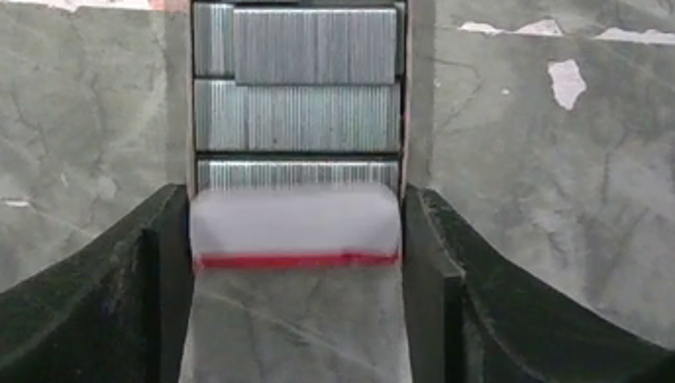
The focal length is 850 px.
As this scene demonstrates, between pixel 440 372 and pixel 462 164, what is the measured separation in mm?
59

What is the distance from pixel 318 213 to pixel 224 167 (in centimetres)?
1.8

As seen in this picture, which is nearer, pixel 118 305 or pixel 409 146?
pixel 118 305

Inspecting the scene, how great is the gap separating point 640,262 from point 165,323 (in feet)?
0.295

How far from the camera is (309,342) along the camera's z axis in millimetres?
164

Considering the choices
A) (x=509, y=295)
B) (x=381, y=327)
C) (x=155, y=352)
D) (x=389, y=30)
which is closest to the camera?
(x=509, y=295)

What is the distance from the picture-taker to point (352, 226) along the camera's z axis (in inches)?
5.93

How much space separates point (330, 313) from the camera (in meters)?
0.163

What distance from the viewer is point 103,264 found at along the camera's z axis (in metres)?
0.105

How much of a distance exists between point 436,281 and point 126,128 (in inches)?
2.82

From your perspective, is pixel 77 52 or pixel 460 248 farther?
pixel 77 52

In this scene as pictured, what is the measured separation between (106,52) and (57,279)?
56mm

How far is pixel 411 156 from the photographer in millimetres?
154

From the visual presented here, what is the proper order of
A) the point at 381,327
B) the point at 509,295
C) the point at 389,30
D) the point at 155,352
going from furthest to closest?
the point at 381,327, the point at 389,30, the point at 155,352, the point at 509,295

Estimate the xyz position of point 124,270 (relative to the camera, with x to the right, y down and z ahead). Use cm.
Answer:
(-2.6, 0.9, 10.5)

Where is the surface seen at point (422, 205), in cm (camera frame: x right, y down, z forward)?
(1.3, 0.2, 13.0)

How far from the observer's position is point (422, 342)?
0.402 feet

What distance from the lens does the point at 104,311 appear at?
94 millimetres

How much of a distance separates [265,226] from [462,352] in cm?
6.8

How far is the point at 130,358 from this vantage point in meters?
0.106

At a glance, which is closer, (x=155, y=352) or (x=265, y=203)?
(x=155, y=352)

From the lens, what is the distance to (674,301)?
165mm

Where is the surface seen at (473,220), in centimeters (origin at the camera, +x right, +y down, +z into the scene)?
(2.5, 0.5, 15.8)
